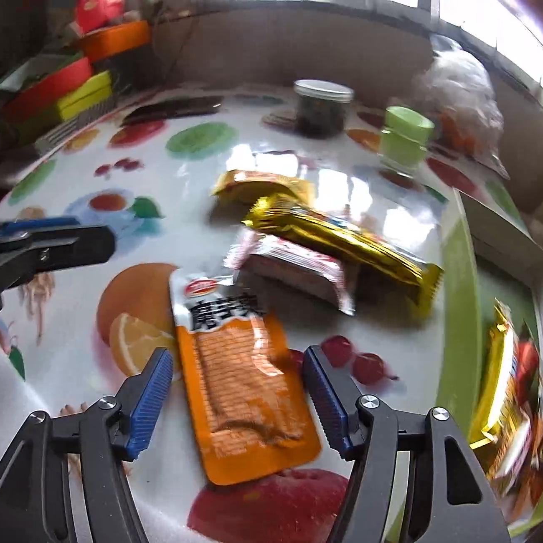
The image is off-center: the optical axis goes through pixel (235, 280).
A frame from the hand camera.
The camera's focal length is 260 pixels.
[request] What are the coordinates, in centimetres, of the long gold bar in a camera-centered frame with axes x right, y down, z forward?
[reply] 5.9, -2.3, 13.4
